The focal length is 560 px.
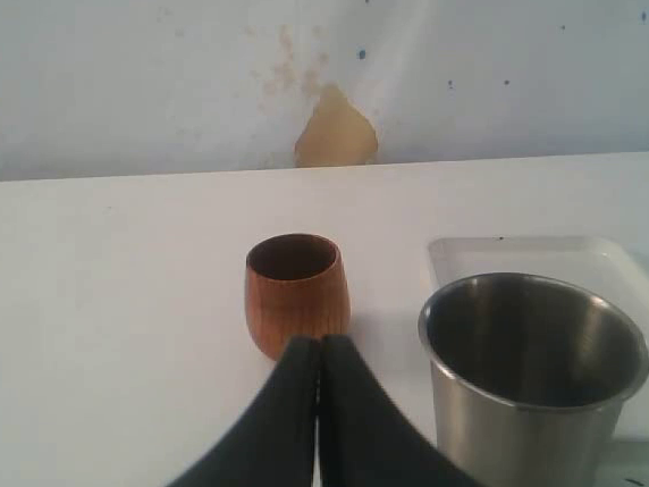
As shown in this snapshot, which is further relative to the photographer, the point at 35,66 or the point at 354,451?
the point at 35,66

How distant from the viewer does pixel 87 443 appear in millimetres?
362

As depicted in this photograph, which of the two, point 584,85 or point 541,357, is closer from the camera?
point 541,357

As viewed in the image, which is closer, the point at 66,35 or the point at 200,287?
the point at 200,287

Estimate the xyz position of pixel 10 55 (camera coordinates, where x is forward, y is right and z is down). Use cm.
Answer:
(63.5, -36.4, -21.9)

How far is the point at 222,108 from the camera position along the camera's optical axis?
68.7 centimetres

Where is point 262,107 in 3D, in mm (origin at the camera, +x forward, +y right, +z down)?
(686, -77, -170)

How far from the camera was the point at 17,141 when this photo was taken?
0.708 m

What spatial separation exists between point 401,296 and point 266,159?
33.4 centimetres

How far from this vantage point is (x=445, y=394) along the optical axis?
0.268 meters

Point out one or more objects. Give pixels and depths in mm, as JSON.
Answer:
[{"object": "steel tumbler", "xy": [532, 389], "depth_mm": 334}, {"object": "brown cup", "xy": [296, 294], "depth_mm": 354}]

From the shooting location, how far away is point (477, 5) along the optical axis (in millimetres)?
613

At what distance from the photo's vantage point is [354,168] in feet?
2.330

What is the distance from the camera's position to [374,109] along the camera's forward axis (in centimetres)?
69.1

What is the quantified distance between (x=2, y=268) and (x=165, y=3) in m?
0.324

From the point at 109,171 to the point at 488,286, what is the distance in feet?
1.927

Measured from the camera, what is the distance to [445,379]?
260mm

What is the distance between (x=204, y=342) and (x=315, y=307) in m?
0.117
